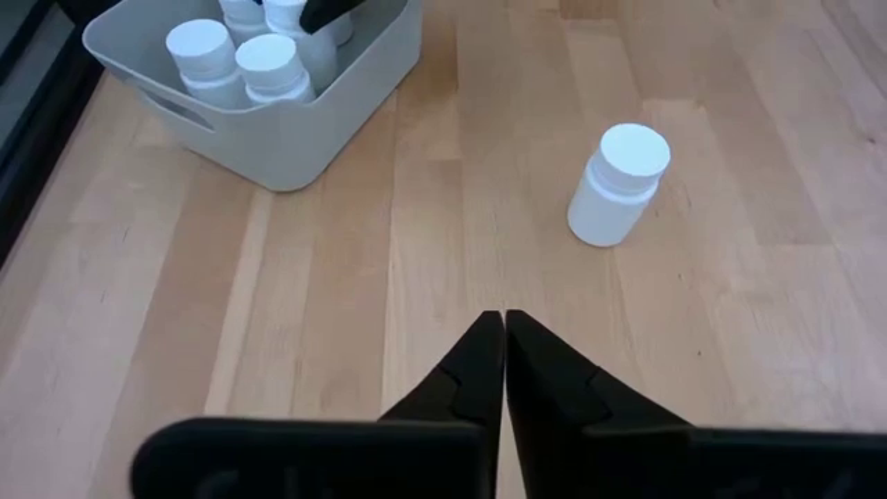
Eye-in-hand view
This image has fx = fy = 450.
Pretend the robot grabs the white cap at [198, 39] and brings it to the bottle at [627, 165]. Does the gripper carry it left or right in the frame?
right
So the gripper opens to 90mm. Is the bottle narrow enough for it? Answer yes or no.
yes
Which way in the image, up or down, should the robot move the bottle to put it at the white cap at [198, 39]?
up
